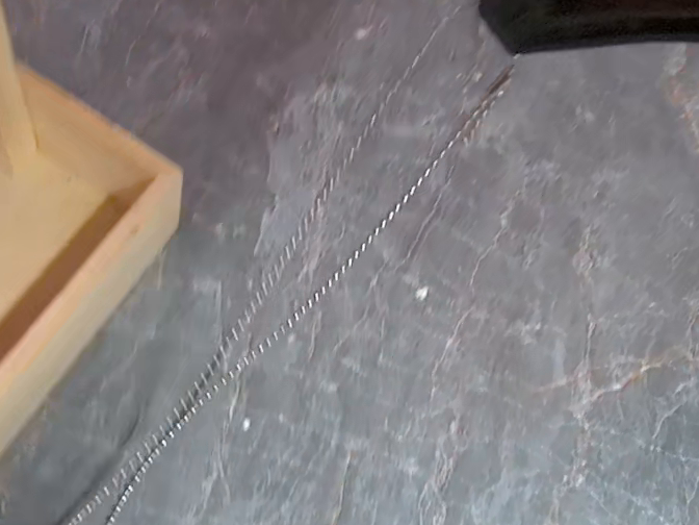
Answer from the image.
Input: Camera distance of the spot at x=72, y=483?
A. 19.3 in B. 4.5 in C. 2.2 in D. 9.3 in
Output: D
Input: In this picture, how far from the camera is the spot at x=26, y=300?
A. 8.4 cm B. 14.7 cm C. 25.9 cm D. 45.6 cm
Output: C
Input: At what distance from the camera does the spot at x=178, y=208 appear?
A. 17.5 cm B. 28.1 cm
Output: B
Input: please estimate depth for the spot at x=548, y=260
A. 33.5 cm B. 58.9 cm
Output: A
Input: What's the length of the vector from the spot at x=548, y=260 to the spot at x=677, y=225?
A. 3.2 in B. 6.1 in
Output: A
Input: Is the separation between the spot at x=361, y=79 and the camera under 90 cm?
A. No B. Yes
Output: B
